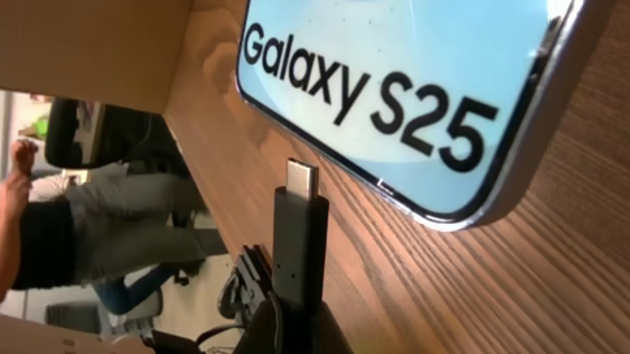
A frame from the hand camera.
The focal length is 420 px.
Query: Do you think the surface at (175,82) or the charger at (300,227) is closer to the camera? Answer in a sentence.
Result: The closer one is the charger at (300,227).
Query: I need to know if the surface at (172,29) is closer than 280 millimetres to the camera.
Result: No
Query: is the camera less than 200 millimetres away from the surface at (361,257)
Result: No
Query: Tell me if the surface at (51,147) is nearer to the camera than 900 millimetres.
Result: No
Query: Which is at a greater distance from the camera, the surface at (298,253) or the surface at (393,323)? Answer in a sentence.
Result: The surface at (393,323) is the farther one.
